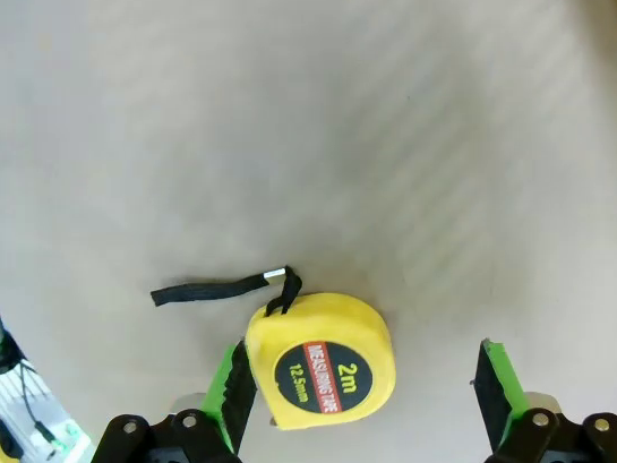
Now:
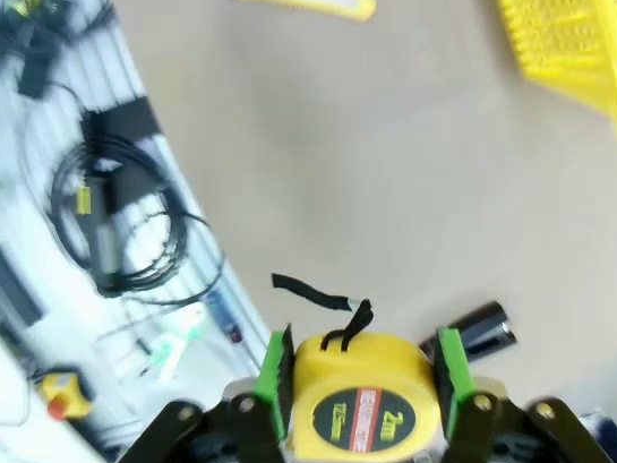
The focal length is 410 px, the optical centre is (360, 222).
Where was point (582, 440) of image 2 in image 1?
on the gripper
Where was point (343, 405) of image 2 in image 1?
moved
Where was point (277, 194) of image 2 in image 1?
[94, 324]
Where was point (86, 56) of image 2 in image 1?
out of view
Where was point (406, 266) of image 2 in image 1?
out of view
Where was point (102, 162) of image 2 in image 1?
out of view
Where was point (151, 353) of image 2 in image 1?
[52, 440]
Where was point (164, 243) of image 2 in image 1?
hidden
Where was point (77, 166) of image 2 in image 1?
out of view
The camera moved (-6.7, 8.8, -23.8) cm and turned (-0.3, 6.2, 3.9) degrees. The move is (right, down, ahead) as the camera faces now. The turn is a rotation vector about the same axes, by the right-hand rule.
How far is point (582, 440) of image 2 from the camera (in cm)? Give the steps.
In image 1: it moves with the camera, so can't triangulate
Depth by eye ≈ 7.6 cm
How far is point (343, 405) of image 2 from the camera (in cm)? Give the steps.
In image 1: it moved, so can't triangulate
Depth by eye ≈ 11.9 cm
